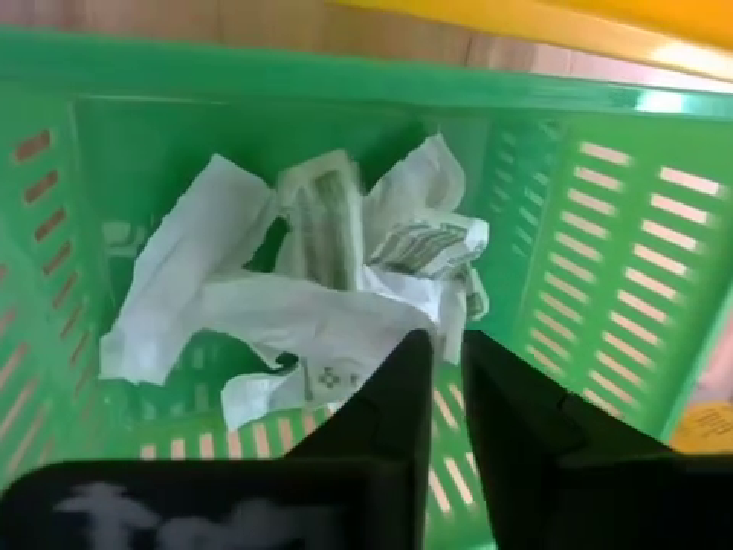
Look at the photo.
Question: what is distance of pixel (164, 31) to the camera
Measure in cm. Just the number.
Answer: 10.0

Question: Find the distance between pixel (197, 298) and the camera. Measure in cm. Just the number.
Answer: 12.2

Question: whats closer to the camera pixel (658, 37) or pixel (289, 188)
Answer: pixel (658, 37)

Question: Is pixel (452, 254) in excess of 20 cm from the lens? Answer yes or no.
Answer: no

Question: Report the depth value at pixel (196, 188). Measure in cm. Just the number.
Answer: 11.1

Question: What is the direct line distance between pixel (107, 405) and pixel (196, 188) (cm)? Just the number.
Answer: 5.8

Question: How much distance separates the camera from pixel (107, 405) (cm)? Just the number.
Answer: 12.5

